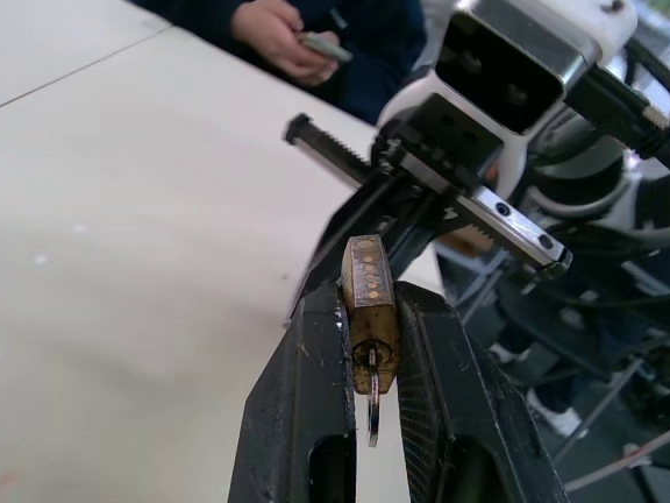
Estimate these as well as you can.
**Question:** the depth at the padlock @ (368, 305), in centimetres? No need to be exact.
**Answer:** 9cm

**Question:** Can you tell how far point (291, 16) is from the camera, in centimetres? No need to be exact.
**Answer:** 71cm

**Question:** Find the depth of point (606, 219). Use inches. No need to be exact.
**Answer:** 12in

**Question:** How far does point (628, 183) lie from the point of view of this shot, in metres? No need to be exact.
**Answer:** 0.28m

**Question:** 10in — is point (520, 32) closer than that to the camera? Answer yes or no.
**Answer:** Yes

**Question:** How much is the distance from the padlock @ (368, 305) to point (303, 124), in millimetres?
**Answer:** 126mm

